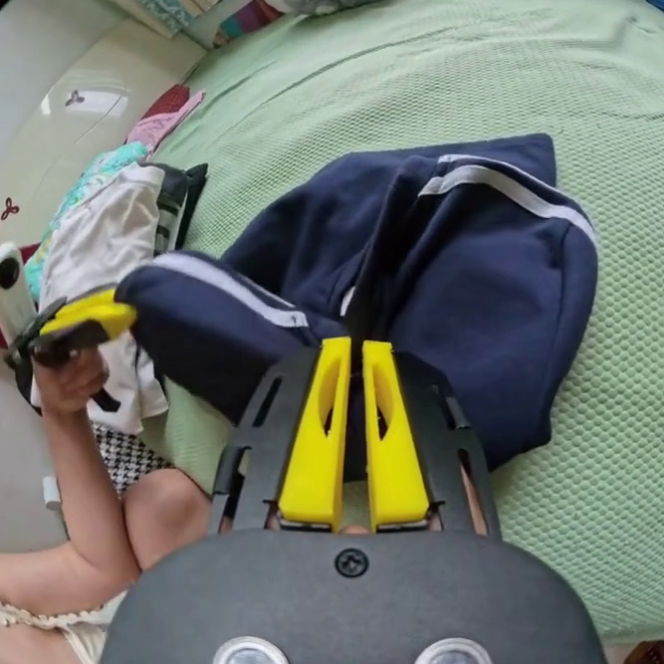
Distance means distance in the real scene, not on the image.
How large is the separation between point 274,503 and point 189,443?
13.22 inches

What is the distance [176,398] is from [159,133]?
39.07 inches

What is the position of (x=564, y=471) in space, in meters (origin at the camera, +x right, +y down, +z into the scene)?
(0.144, 0.086, 0.119)

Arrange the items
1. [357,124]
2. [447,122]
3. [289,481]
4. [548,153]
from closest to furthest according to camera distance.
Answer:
[289,481] < [548,153] < [447,122] < [357,124]

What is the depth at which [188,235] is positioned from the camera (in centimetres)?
42.2

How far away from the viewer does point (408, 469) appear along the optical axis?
6.6 cm

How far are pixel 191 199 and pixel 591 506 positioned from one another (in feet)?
2.01

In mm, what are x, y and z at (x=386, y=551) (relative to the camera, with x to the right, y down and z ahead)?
(10, 43, 43)

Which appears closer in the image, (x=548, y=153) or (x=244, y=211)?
(x=548, y=153)

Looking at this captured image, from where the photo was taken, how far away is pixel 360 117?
282mm

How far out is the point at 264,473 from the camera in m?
0.07

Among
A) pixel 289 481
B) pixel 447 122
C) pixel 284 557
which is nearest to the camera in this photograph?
pixel 284 557

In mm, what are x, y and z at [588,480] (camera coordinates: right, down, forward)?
(159, 92, 109)

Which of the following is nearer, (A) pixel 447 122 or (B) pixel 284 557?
(B) pixel 284 557

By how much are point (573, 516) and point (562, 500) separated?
0.050 ft

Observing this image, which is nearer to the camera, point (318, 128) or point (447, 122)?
point (447, 122)

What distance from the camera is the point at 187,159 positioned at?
1.834ft

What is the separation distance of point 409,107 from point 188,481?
1.746 ft

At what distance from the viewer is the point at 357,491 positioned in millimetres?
191

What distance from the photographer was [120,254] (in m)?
0.32

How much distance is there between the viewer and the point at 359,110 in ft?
0.94

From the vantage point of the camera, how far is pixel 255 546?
0.04 metres

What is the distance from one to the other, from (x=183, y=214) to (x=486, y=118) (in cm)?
44.2
